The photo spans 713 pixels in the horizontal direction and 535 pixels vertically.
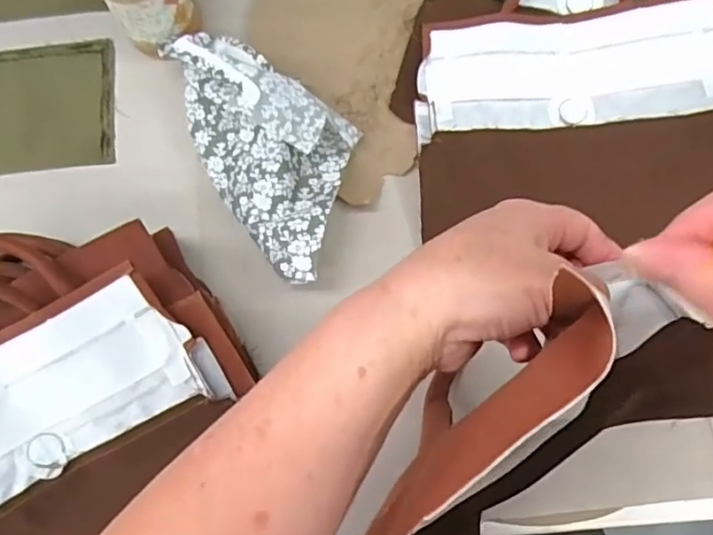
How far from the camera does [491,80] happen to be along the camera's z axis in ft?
1.579

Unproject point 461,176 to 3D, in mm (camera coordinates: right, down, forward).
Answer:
(83, -71, 460)

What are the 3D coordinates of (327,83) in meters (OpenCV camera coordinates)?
(-0.024, -0.153, 0.489)

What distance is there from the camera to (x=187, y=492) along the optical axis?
0.216 meters

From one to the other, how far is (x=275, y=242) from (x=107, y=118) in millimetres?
194

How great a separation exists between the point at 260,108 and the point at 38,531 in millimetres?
333

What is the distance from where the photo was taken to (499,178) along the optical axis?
0.464m

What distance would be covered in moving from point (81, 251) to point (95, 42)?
8.52 inches

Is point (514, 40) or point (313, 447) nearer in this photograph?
point (313, 447)

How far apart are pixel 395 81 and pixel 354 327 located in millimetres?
314

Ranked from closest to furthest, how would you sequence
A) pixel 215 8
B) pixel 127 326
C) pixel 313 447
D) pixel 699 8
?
pixel 313 447 → pixel 127 326 → pixel 699 8 → pixel 215 8

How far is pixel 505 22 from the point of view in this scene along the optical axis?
486mm

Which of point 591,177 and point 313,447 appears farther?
point 591,177

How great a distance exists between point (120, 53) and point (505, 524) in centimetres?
49.1

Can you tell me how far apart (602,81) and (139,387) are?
42.3 cm

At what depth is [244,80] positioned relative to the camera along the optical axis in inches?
17.12

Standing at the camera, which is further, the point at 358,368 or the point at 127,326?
the point at 127,326

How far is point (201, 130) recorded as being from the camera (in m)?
0.466

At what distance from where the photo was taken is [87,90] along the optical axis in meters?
0.508

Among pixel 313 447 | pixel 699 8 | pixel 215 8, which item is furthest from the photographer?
pixel 215 8

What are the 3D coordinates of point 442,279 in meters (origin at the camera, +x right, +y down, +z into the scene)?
(0.034, 0.005, 0.235)

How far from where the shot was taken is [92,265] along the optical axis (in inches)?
15.63

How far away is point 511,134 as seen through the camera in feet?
1.526
